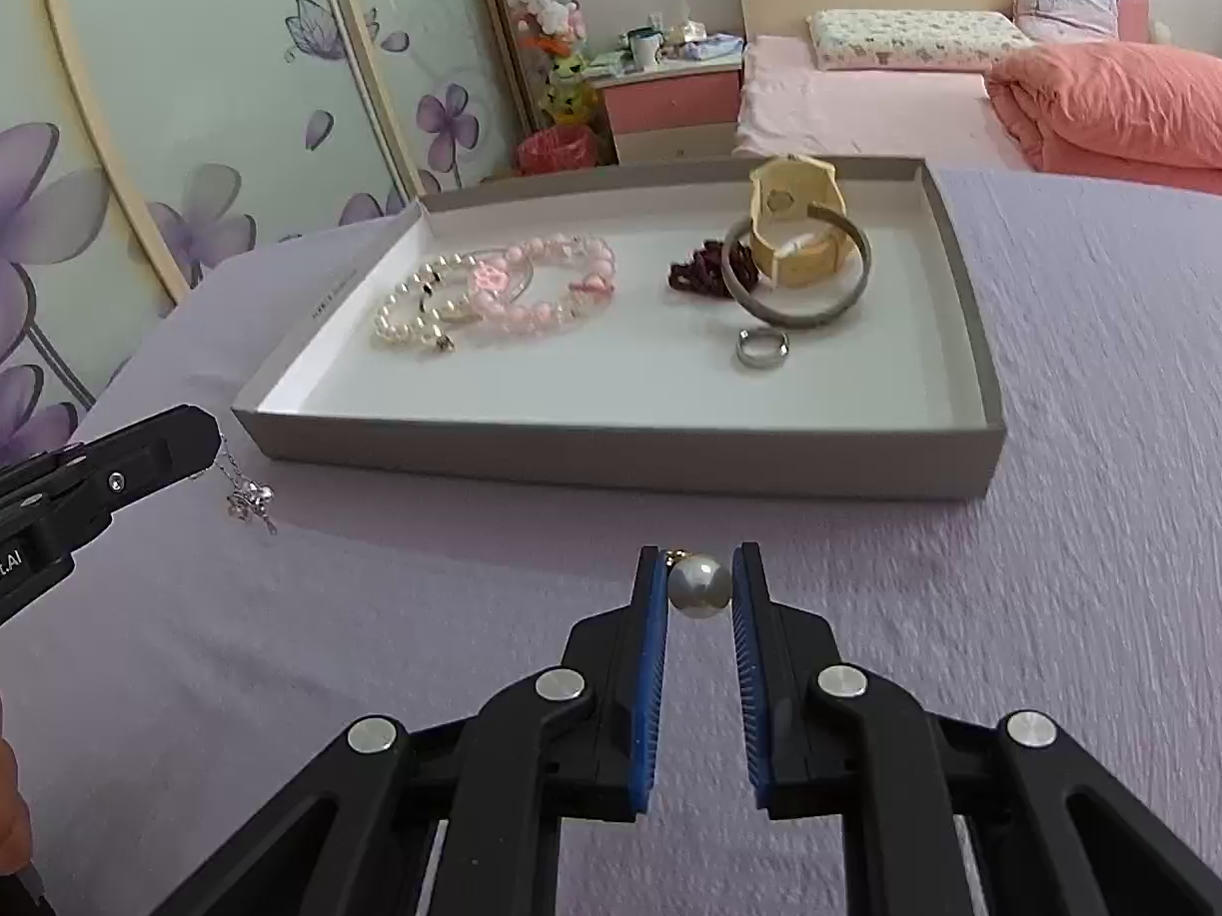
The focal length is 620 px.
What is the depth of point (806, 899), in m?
0.113
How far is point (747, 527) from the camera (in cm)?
19.6
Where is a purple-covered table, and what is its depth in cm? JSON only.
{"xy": [1201, 511], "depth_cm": 16.4}
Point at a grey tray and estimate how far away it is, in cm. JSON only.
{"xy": [622, 455], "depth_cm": 19.6}
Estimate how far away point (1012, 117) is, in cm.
111.1
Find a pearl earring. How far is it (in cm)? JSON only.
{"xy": [698, 587], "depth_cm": 12.3}
